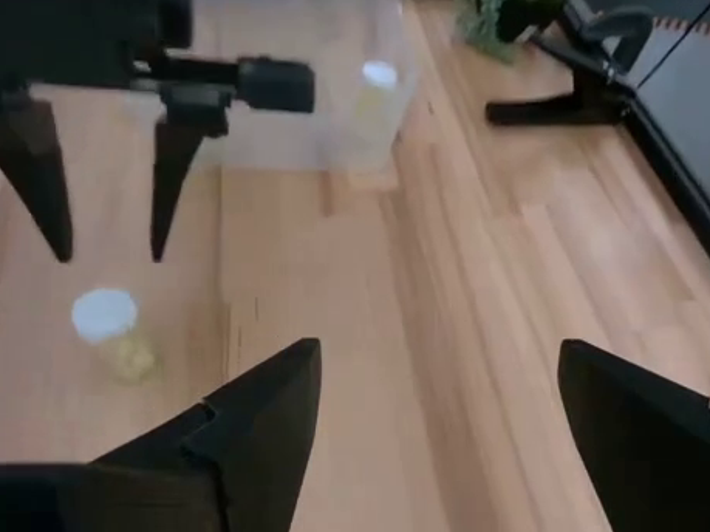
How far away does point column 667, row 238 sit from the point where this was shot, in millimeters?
approximately 401 millimeters
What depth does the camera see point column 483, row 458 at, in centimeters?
approximately 27.9 centimeters
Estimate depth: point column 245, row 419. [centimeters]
approximately 6.9 centimeters
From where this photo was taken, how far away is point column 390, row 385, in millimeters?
approximately 299 millimeters
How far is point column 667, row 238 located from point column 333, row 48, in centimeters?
approximately 35.3 centimeters
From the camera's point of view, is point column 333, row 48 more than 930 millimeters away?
no
